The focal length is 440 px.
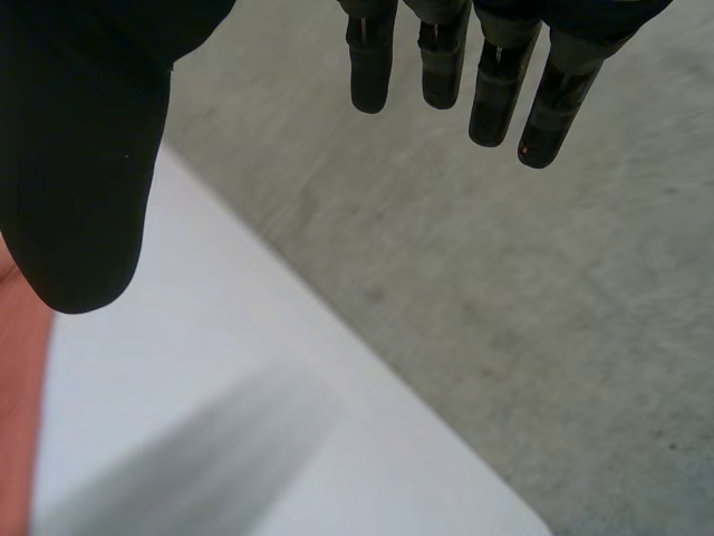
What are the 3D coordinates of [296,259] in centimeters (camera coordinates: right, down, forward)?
(-9.4, -0.8, 73.0)

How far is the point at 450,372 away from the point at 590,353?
197 mm

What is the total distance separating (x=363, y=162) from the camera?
2.209ft

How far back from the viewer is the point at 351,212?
0.688 metres

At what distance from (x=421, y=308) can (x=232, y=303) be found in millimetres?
281

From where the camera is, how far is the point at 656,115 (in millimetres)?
546

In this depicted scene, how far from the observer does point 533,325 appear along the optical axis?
24.53 inches

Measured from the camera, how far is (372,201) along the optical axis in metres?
0.676

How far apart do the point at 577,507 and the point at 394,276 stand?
0.429 m

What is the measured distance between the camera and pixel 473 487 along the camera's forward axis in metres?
0.595

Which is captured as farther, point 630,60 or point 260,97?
point 260,97

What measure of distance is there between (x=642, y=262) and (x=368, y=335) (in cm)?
39.5

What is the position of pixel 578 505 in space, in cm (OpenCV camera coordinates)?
(32.8, 35.0, 63.3)

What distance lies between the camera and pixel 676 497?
59.1 cm

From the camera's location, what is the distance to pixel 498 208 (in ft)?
2.031

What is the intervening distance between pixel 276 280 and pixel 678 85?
1.930ft

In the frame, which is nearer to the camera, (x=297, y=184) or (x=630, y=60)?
(x=630, y=60)

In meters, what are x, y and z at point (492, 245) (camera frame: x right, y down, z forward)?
(0.199, -0.027, 0.628)

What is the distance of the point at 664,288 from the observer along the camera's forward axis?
566mm

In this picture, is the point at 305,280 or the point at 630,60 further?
the point at 305,280

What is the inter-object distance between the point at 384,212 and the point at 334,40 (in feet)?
0.892
